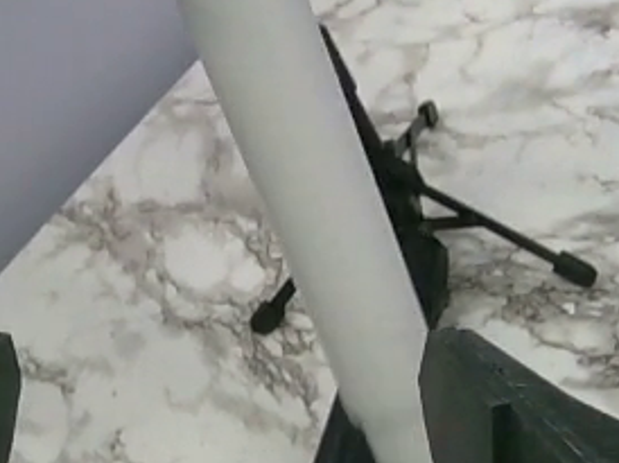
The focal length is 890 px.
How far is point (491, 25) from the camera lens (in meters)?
0.659

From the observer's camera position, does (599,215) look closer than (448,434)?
No

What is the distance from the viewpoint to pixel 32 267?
71.6cm

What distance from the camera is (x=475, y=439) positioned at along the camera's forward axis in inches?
4.72

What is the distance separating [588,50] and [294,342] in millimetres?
273

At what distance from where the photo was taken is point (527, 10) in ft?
2.146

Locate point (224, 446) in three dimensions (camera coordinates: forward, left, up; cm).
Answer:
(49.9, 4.8, -12.1)

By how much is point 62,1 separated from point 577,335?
543 millimetres

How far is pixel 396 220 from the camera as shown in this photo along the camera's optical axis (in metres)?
0.492

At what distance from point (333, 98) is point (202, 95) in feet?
1.798

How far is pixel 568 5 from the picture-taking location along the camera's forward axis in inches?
25.05

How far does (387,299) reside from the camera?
0.873ft

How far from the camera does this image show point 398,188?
1.622ft

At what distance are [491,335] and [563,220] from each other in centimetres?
8.3

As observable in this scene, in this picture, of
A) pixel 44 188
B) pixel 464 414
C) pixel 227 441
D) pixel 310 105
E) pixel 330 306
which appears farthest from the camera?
pixel 44 188

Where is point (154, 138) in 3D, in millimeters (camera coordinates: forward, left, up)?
(767, 135, 80)

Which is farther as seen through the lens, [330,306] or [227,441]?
[227,441]

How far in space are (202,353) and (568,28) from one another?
0.332 meters

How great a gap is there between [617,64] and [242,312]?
0.285m

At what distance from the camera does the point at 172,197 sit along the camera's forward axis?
0.693m

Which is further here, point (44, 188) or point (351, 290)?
point (44, 188)

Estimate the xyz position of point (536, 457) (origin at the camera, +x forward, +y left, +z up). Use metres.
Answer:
(0.095, -0.024, -0.024)

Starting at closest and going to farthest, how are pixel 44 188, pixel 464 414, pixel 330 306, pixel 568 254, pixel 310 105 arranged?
pixel 464 414
pixel 310 105
pixel 330 306
pixel 568 254
pixel 44 188
